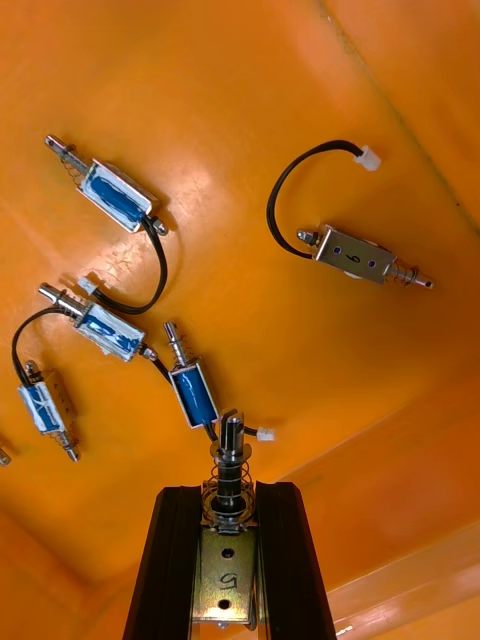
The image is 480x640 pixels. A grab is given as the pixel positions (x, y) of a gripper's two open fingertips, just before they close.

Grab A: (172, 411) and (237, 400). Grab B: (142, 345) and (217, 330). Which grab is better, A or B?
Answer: A

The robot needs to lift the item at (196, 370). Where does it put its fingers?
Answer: [[159, 386], [230, 369]]

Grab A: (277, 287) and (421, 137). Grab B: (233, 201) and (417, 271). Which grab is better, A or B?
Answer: B

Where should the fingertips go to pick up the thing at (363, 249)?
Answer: [[291, 114], [342, 309]]

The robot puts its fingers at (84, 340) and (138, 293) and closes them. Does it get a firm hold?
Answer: Yes

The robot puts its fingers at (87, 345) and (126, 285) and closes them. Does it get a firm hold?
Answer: Yes

